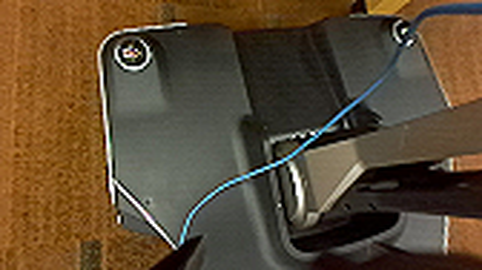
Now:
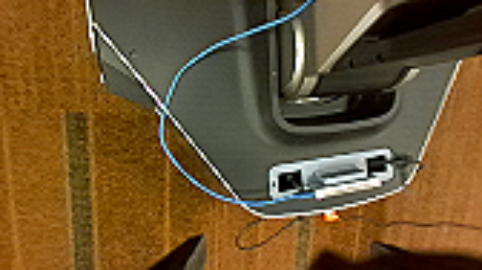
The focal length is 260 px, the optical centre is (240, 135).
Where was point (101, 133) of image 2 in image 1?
[114, 259]
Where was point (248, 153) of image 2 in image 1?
out of view
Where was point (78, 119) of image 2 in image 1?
[93, 247]
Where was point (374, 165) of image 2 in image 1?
out of view
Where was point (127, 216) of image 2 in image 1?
out of view
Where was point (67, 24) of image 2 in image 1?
[88, 159]
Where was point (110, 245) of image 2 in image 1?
out of view
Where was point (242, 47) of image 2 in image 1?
[246, 182]
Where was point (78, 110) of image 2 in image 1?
[93, 238]
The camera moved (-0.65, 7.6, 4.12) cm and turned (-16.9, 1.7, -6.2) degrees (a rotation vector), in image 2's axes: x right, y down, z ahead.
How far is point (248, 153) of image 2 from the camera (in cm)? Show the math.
In image 1: out of view, so can't triangulate
Estimated depth ≈ 37.9 cm
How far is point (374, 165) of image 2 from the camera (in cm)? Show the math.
In image 1: out of view, so can't triangulate
Estimated depth ≈ 43.1 cm
